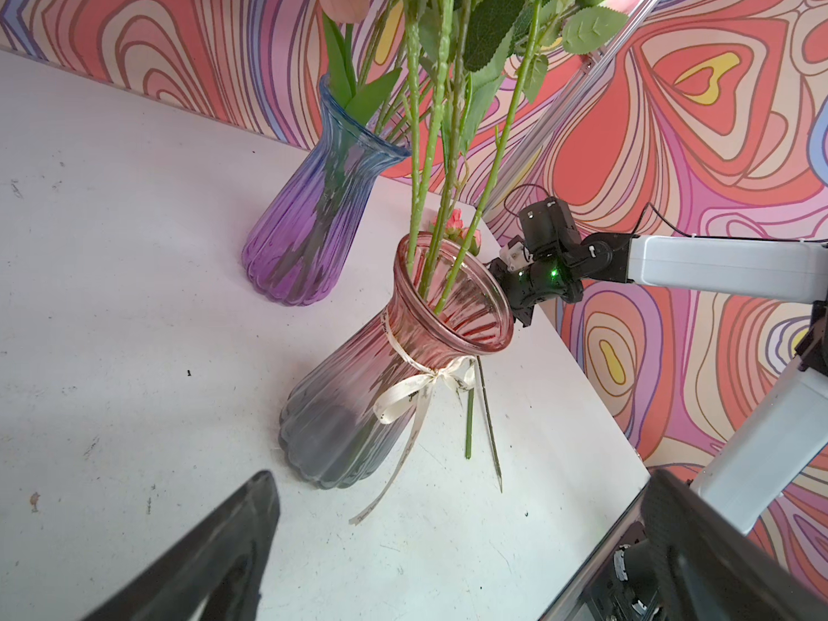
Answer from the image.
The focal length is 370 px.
The gap between the jaw tips and the purple vase at (299, 239) is about 34.6 cm.
To line the gripper up with the cream ribbon, it needs to move 3.3 cm left.
The arm's lateral step to align the jaws with the pink vase at (336, 441) is 9.4 cm left.
Counting only the direction the gripper points, the cream ribbon is ahead of the jaw tips by 14.0 cm.
